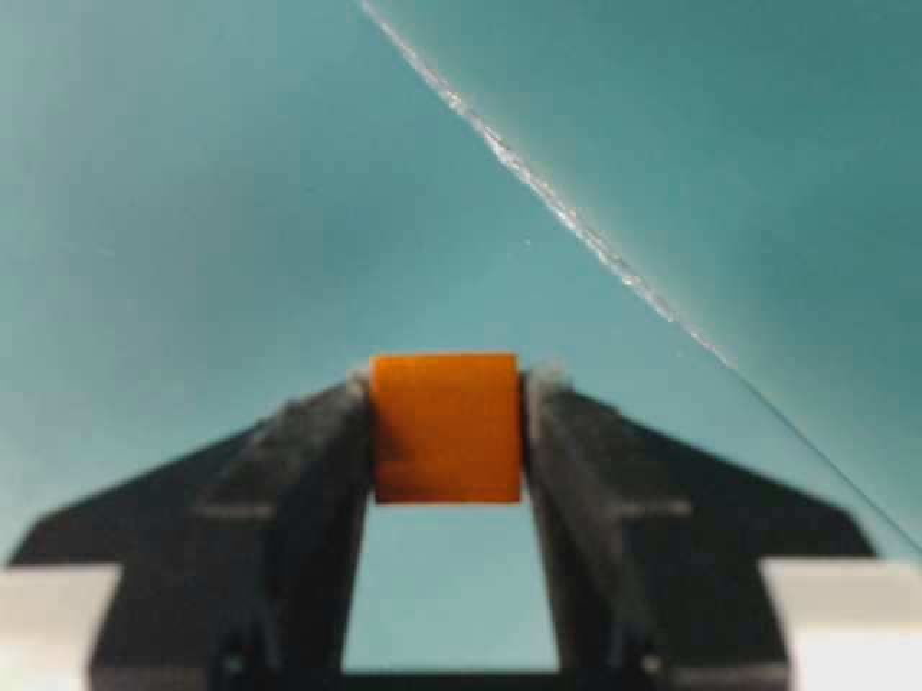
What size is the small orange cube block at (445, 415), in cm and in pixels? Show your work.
Actual span ≈ 2.2 cm
Edge pixels: (444, 354), (447, 501)
Span in pixels = √((447 - 444)² + (501 - 354)²) = 147 px
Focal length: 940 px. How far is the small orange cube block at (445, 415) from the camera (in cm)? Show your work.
Distance from the camera = focal length · actual span / span in pixels = 940 · 2.2 / 147 = 14.1 cm
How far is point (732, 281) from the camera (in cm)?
29.8
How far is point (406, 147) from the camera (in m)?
0.314
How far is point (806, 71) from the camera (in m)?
0.282
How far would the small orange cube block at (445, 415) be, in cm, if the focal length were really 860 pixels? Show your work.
Distance from the camera = focal length · actual span / span in pixels = 860 · 2.2 / 147 = 12.9 cm
